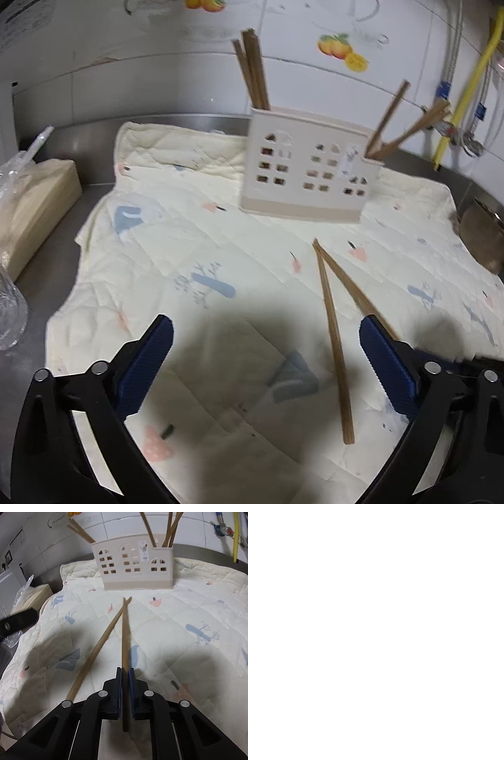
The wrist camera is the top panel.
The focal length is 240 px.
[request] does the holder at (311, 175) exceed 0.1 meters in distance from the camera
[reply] yes
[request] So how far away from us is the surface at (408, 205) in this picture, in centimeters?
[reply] 42.9 centimeters
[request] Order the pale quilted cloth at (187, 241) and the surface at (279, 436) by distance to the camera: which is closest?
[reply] the surface at (279, 436)
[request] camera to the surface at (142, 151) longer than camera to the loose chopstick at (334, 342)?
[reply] yes
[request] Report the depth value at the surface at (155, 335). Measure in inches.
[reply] 3.6 inches
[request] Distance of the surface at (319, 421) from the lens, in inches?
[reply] 5.5 inches
